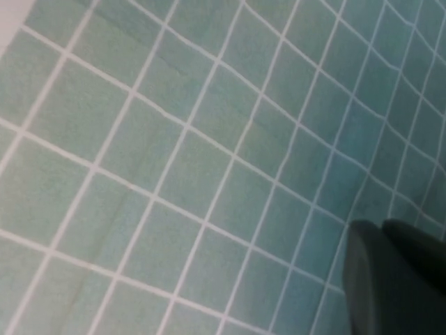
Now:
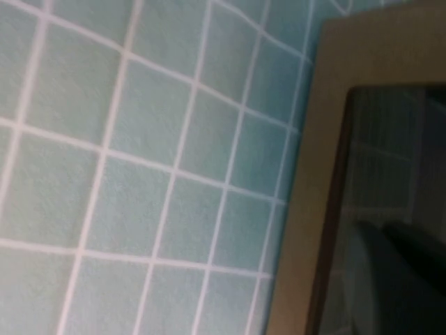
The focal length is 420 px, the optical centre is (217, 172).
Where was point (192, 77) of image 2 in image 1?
hidden
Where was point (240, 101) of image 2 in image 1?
hidden
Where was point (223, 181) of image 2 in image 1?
hidden
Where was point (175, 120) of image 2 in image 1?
hidden
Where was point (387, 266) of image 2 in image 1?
on the gripper
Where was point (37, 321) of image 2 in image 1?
out of view
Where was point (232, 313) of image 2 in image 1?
out of view
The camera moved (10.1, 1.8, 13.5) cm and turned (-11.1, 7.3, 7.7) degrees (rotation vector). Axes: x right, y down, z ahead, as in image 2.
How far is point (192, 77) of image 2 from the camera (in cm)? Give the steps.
Same point in image 1: hidden, so can't triangulate
Estimated depth ≈ 24.7 cm
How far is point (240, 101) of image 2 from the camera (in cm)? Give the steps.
Same point in image 1: hidden, so can't triangulate
Estimated depth ≈ 27.2 cm
